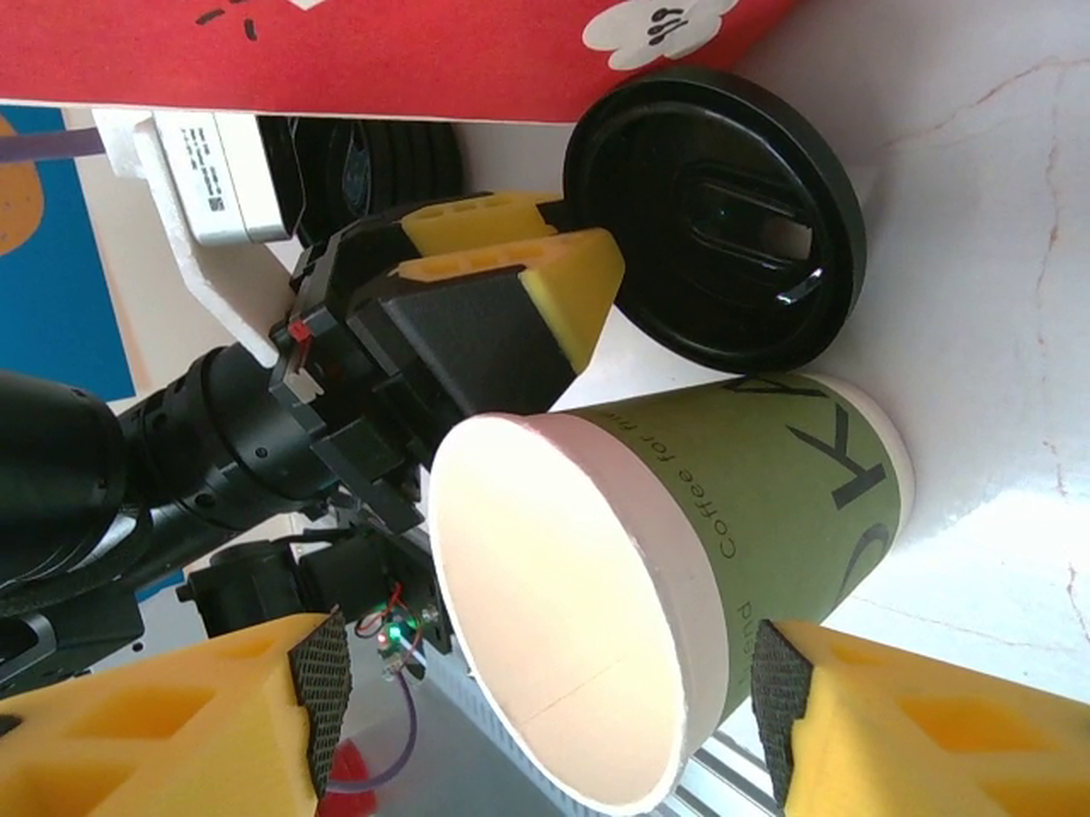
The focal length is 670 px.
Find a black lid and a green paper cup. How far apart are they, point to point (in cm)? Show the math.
Black lid: at (705, 174), depth ≈ 17.8 cm
Green paper cup: at (785, 467), depth ≈ 14.5 cm
Offset across the image ≈ 7.6 cm
Depth offset = 17.8 - 14.5 = 3.3 cm
Straight-line distance = √(offset across the image² + depth offset²) = √(7.6² + 3.3²) = 8.3 cm
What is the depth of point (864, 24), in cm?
16.4
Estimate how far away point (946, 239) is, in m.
0.160
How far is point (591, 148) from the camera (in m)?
0.182
